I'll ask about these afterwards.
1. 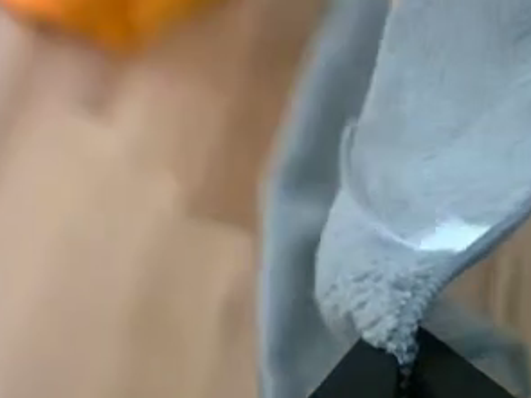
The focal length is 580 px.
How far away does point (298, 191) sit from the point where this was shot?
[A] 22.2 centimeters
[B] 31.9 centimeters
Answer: [B]
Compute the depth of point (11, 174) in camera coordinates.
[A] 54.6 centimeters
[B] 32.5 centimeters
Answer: [B]
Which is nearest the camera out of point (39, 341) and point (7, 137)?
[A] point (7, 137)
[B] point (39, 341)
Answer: [B]
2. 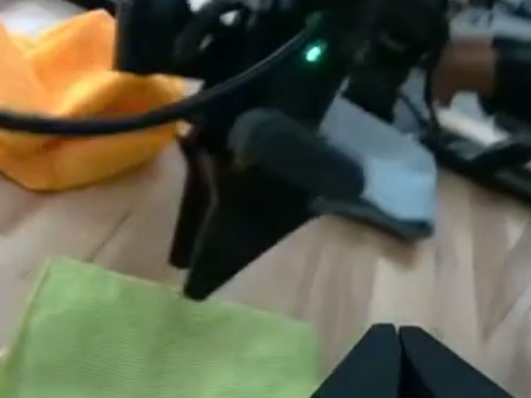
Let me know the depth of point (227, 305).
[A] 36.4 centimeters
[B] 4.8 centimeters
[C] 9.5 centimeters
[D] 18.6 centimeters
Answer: [A]
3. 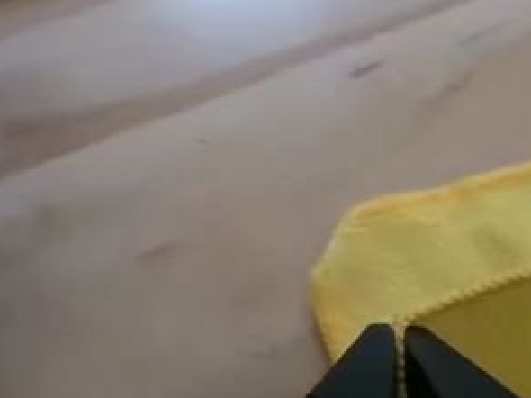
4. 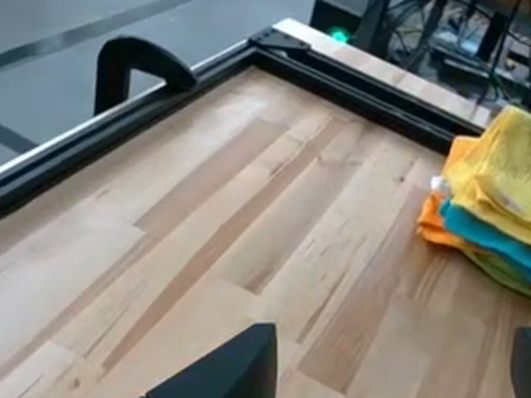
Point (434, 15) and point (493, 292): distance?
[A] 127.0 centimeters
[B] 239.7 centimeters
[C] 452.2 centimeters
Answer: [B]
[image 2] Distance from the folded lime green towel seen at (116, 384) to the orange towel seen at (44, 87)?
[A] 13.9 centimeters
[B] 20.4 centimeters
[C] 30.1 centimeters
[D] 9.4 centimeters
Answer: [B]
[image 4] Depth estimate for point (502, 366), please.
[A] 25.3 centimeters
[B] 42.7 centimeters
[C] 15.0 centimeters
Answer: [B]
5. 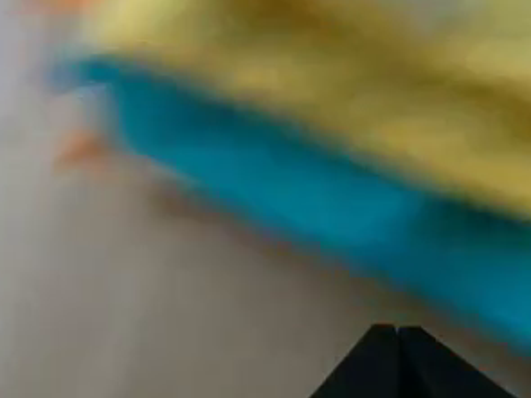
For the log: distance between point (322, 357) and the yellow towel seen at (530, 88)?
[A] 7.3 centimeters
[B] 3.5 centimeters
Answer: [A]
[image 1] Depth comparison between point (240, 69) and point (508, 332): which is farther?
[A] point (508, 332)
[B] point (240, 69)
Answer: [B]
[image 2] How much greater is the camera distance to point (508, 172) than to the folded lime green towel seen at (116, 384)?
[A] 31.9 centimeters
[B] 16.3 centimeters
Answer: [A]
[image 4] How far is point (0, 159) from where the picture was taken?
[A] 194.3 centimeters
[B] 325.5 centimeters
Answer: [A]
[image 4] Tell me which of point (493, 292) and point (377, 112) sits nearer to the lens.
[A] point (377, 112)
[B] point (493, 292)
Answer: [B]
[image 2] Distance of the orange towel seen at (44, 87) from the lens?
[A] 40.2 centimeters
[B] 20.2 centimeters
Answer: [A]
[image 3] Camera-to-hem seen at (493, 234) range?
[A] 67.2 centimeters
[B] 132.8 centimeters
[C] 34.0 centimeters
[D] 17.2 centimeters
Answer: [D]
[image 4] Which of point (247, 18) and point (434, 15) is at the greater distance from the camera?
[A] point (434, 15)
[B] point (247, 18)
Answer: [B]
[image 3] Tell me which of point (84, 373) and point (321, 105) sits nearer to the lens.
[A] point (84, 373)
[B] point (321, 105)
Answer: [A]
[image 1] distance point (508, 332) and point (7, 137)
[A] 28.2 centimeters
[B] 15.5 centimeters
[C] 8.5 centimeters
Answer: [A]
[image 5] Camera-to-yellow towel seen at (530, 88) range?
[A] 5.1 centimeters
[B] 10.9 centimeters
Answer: [B]
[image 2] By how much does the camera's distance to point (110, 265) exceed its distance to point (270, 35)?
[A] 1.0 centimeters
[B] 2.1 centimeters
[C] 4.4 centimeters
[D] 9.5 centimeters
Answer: [D]
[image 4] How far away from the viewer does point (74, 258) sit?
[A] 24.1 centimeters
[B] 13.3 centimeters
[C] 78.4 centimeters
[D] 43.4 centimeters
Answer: [D]
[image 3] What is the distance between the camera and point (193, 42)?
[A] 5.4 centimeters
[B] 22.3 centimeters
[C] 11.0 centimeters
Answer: [B]
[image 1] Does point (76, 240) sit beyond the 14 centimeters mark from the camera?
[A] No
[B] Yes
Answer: [B]
